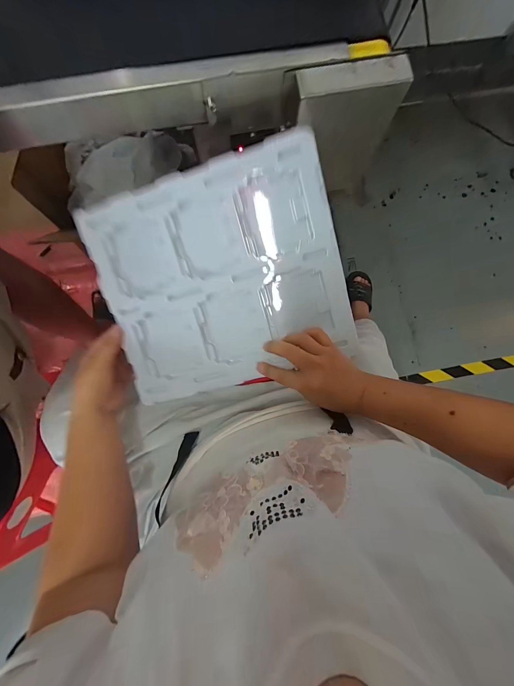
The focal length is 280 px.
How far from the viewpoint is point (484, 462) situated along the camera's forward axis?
279 millimetres

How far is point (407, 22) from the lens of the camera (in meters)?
0.919

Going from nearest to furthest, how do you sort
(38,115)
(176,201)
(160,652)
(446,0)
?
1. (160,652)
2. (176,201)
3. (38,115)
4. (446,0)

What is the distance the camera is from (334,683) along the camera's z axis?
0.127 m

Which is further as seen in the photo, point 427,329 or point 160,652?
point 427,329

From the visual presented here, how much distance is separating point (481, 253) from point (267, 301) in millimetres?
1224

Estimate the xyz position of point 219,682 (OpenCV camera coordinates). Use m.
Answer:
(-0.017, 0.151, 0.123)

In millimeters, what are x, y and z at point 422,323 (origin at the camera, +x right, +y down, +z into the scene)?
(641, -75, 1071)

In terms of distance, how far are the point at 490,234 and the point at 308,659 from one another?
4.789 ft

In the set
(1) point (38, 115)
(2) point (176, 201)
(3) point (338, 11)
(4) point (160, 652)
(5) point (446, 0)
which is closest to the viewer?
(4) point (160, 652)

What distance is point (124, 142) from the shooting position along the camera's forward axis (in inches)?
25.74

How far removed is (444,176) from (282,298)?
1197mm

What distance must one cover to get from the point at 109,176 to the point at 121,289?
0.486m

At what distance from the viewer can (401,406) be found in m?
0.314

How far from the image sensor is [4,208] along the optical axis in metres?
1.097

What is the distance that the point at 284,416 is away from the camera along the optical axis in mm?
364

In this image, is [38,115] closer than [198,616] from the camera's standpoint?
No

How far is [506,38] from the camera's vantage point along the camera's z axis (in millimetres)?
1086

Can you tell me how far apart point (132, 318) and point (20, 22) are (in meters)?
0.649

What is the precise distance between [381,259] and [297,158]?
96.3 centimetres

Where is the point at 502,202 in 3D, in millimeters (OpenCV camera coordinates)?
(982, -561, 1105)

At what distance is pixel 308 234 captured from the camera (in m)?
0.338
